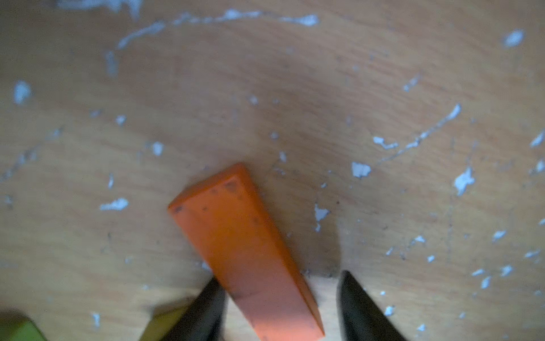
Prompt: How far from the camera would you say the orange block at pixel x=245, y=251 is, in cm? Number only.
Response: 7.4

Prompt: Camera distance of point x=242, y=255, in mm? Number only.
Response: 74

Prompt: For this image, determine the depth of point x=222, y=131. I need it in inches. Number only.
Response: 2.8

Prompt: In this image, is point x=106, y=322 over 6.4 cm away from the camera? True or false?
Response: True

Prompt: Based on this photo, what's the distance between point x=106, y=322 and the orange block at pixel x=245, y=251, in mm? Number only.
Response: 92

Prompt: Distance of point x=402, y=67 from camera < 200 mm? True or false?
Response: True

